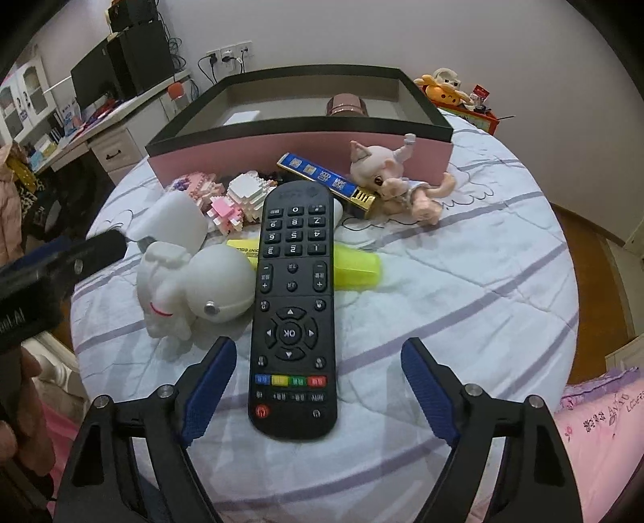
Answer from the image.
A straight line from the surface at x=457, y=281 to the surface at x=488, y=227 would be 69 millimeters long.
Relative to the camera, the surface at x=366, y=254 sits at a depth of 145 millimeters.
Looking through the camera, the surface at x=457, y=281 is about 143 millimeters away.
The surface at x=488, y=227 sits 165 millimeters from the camera.
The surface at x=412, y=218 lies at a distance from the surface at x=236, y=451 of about 191 millimeters.
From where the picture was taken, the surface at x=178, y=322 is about 115 millimeters away.
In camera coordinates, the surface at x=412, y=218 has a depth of 174 millimeters.
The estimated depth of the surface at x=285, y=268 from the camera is 131 millimeters.
